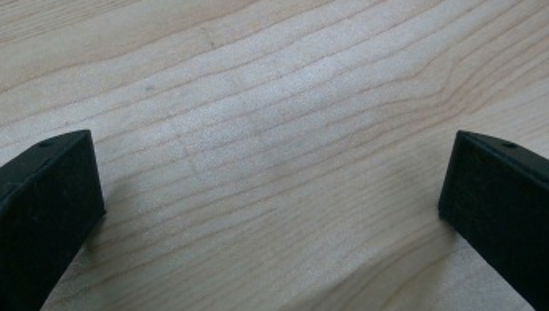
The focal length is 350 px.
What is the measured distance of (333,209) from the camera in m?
0.10

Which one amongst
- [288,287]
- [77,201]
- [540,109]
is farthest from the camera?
[540,109]

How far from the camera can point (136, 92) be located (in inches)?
4.23

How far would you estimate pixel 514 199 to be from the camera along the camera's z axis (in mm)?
71

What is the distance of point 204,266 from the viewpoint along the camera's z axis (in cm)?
9.4

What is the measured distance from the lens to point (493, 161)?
0.246 feet

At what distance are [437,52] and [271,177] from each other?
0.07 meters

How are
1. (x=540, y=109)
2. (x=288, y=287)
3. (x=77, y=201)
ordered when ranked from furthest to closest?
(x=540, y=109), (x=288, y=287), (x=77, y=201)

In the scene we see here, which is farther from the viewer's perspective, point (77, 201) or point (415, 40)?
point (415, 40)

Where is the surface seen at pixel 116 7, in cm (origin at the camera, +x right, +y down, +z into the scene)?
(-5.4, -5.1, 11.5)

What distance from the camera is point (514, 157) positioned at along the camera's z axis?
0.237 feet

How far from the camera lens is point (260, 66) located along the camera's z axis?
0.11m

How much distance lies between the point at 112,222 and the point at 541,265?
99mm

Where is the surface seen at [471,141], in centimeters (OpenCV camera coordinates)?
(4.3, -0.3, 8.0)

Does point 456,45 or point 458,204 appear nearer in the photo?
point 458,204

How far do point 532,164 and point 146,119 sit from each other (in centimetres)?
9.7

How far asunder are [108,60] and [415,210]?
0.348 feet

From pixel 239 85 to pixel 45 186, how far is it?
64 mm

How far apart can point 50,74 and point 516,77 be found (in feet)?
0.51

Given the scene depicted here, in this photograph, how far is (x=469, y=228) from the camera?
8.4cm

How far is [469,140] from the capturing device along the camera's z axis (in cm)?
8.0

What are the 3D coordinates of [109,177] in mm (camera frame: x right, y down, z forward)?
(-49, 6, 99)

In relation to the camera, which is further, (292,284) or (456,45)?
(456,45)
